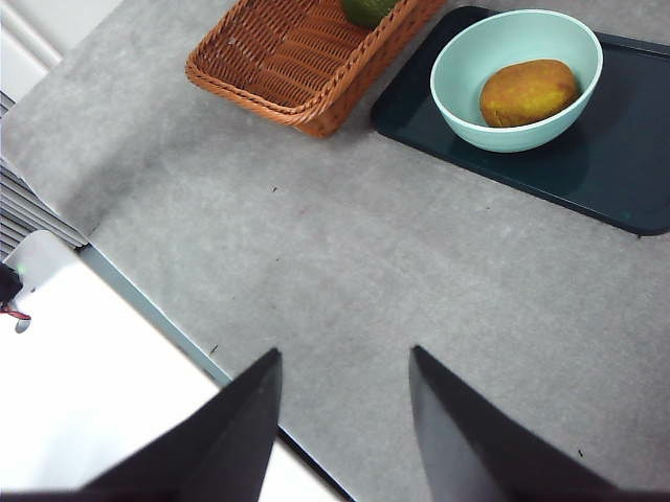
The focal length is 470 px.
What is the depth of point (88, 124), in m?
0.607
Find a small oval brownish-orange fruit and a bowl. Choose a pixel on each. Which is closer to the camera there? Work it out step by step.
Small oval brownish-orange fruit: pixel (525, 93), depth ≈ 35.0 cm
Bowl: pixel (510, 37), depth ≈ 38.7 cm
Comparison: 35.0 < 38.7
Answer: small oval brownish-orange fruit
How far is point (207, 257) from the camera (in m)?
0.441
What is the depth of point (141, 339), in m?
0.422
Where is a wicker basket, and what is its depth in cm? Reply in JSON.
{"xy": [289, 60], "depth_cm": 52.3}
